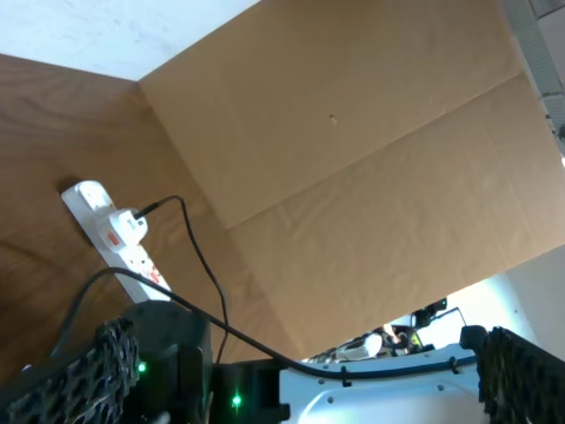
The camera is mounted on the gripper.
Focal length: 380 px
1. What's the distance to the white socket at (113, 230) from the camera position? In centimeters, please. Digits only.
51.0
2. What's the distance to the brown cardboard wall at (378, 154) from the camera position? In centimeters, please. Digits only.
86.3
3. What's the distance to the spot at (130, 81) from the camera position? In centimeters, please. Digits only.
87.9
4. What's the distance to the spot at (399, 210) from the camera position? In centimeters, please. Digits only.
88.7
5. What's the distance to the spot at (466, 350) from the camera position? In centimeters, please. Digits only.
33.7
